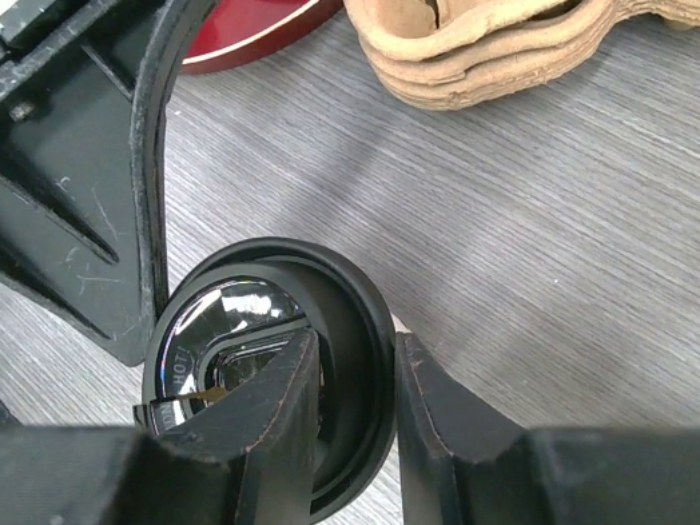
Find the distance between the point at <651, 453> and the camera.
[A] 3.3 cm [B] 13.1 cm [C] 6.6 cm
A

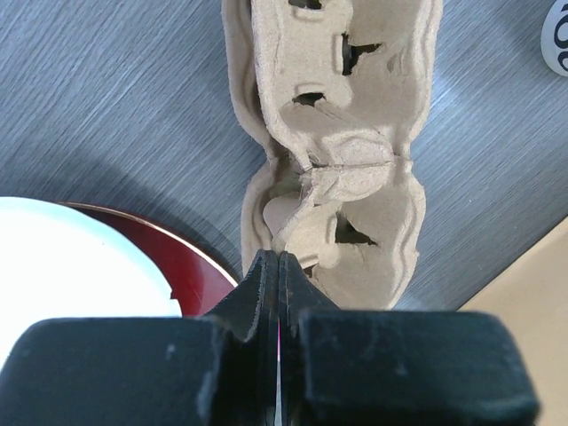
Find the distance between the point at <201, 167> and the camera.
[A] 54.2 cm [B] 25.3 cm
B

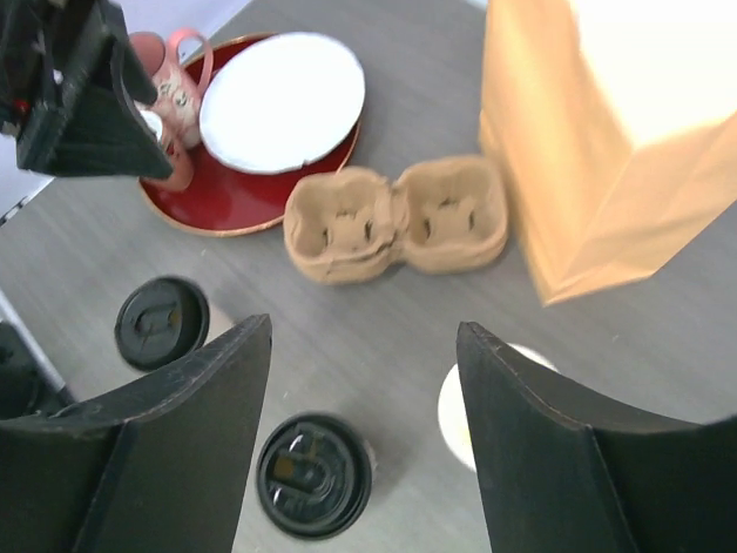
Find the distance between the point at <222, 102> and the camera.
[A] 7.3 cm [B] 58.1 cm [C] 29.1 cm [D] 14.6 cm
B

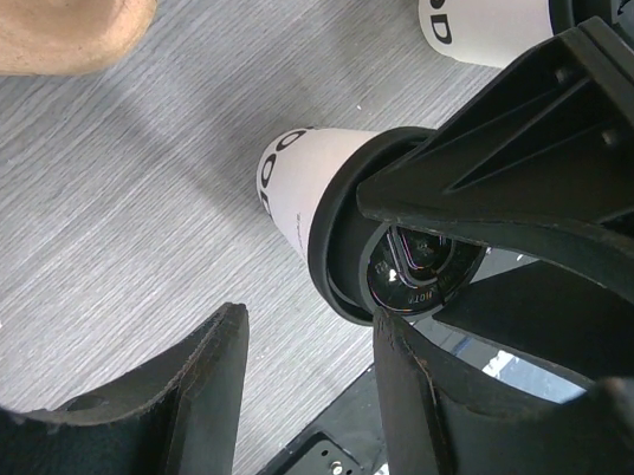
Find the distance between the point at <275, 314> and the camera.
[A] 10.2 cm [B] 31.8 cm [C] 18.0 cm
B

